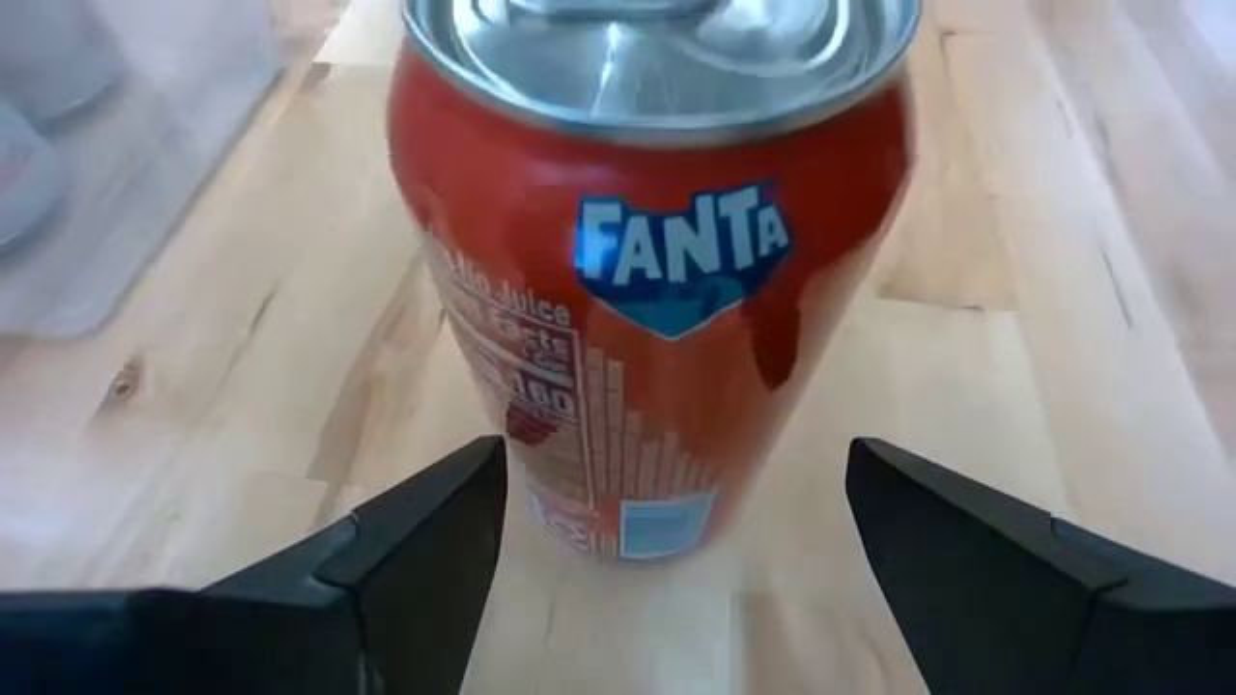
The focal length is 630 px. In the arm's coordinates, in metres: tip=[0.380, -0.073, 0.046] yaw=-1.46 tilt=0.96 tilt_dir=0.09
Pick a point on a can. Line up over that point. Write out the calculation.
Can: pixel (653, 157)
Spot straight below the gripper: (681, 462)
Gap right in the picture ≈ -0.010 m
Gap up in the picture ≈ 0.002 m
Picture right, in the arm's axes = (cos(yaw), sin(yaw)) = (cos(-1.46), sin(-1.46)) = (0.111, -0.994)
Picture up, in the arm's axes = (-sin(yaw), cos(yaw)) = (0.994, 0.111)
Move = gap right · picture right + gap up · picture up = -0.010 · (0.111, -0.994) + 0.002 · (0.994, 0.111) = (0.001, 0.010) m
Target = tip + move = (0.380, -0.073) + (0.001, 0.010) = (0.381, -0.063) m
Length of the move = √(0.001² + 0.010²) = 0.010 m
Lined up before moving (within 0.02 m)? 0.010 < 0.02, so yes
